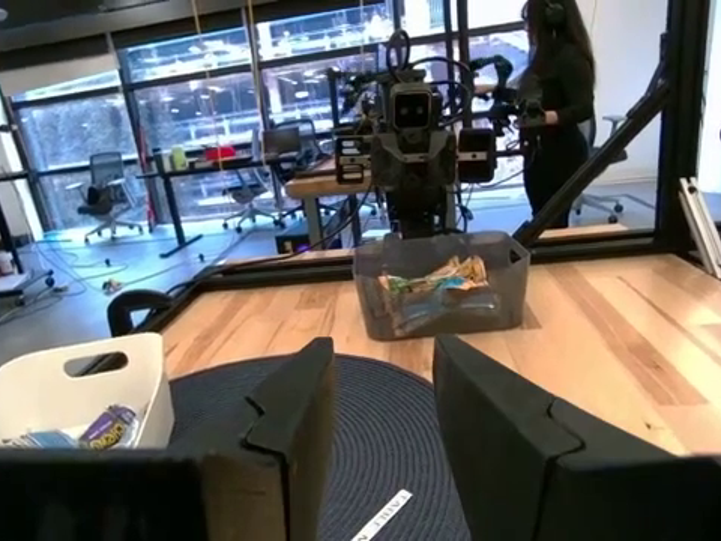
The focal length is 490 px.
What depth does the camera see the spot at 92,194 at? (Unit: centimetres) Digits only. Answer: 457.1
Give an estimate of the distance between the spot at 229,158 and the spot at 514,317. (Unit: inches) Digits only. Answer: 168.0
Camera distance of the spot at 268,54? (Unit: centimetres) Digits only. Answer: 427.8
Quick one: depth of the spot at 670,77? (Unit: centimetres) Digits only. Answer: 66.2
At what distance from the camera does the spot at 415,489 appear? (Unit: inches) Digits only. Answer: 13.2
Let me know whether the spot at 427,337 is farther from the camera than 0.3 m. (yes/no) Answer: Yes.
